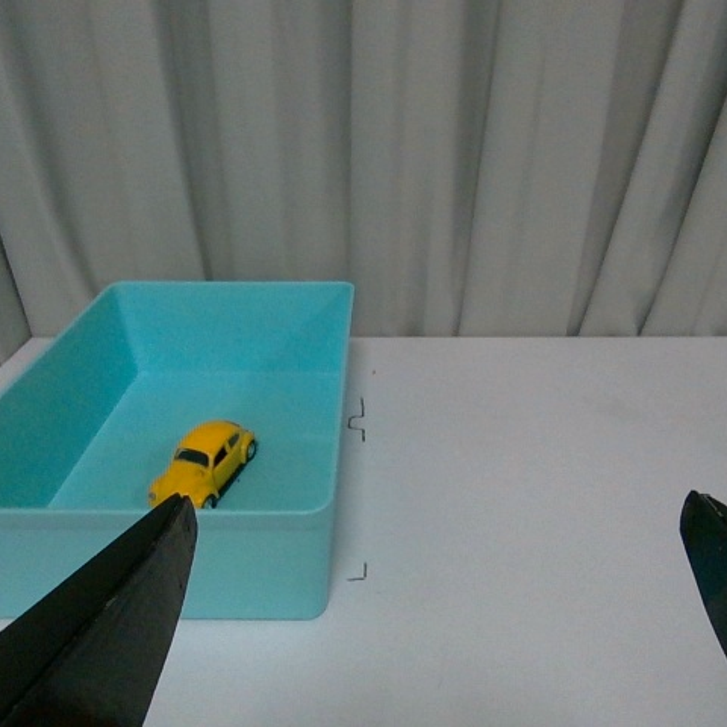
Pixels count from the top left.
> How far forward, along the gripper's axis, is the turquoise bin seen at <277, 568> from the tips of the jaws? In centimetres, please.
16.2 cm
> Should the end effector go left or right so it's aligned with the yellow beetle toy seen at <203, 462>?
left
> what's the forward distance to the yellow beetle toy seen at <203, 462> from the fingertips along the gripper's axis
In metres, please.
0.260 m
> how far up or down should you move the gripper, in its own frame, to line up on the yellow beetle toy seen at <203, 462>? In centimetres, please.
down: 19.9 cm
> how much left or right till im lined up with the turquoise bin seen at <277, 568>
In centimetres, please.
left: 6.3 cm
